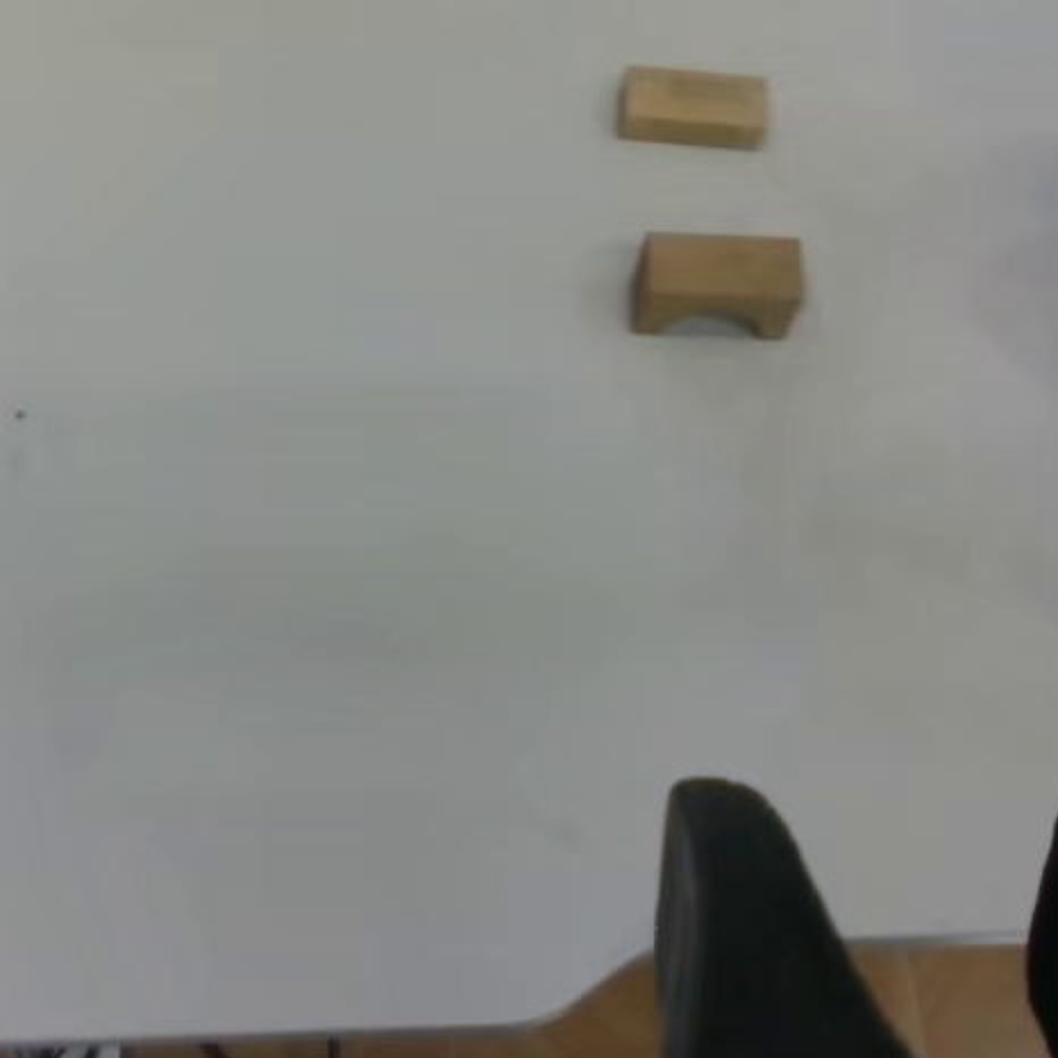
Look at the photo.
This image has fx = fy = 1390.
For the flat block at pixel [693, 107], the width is 3.1 cm.
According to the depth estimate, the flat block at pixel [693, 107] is 61.1 cm from the camera.
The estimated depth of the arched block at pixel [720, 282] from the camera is 55.1 cm.
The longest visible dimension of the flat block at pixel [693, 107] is 6.4 cm.
